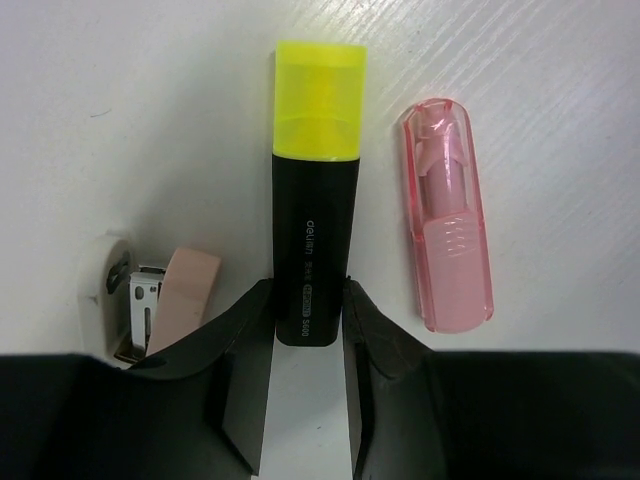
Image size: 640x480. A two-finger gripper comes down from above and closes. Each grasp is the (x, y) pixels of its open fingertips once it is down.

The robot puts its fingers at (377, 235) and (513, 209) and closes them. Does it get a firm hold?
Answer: Yes

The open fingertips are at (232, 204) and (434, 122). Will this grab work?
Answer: No

